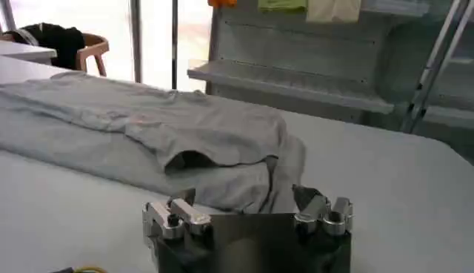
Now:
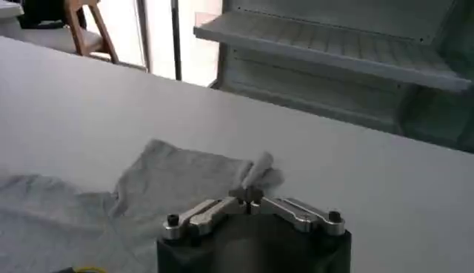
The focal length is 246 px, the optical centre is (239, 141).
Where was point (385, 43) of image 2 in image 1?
[336, 83]
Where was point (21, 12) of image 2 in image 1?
[55, 55]
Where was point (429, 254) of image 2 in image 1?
[336, 155]
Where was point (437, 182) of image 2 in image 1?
[349, 135]
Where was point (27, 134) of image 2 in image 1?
[102, 109]
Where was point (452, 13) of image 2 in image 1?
[379, 63]
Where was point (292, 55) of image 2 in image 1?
[265, 89]
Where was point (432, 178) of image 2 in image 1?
[346, 134]
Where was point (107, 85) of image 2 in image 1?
[141, 91]
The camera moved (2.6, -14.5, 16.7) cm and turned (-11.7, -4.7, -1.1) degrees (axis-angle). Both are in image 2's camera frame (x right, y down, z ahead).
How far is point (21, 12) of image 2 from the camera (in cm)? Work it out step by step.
In image 1: (55, 55)
Lens distortion: small
With the camera's turn undone = (55, 55) rotated by (11.7, 4.7, 1.1) degrees = (71, -3)
Shift in x = 71 − 21 = 50 px
Pixels from centre = 71 − 239 = -168 px
Depth = (focal length × move right − pixels from centre × move ahead) / shift = (246 × 2.6 − (-168) × 16.7) / 50 = (639.6 − (-2805.6)) / 50 = 3445.2 / 50 = 68.9 cm
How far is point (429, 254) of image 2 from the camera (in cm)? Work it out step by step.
In image 1: (336, 155)
Lens distortion: small
With the camera's turn undone = (336, 155) rotated by (11.7, 4.7, 1.1) degrees = (361, 106)
Shift in y = 106 − 254 = -148 px
Pixels from centre = 106 − 141 = -35 px
Depth = (focal length × move down − pixels from centre × move ahead) / shift = (246 × (-14.5) − (-35) × 16.7) / (-148) = (-3567 − (-584.5)) / (-148) = -2982.5 / (-148) = 20.2 cm
